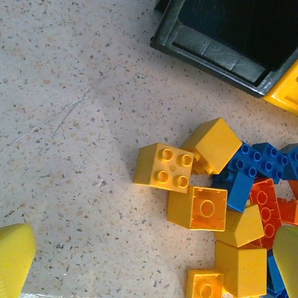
Query: Does the TCP fall short of the upturned yellow brick located at 198,208 after 7.2 inches along its heading? Yes or no?
Result: No.
Query: depth from camera for the yellow four-stud brick located at 164,167
I need it in inches. Just the number.
Result: 6.9
Query: Are you pointing at the upturned yellow brick located at 198,208 closely enough that the miss is under 1 inch? Yes or no?
Result: No.
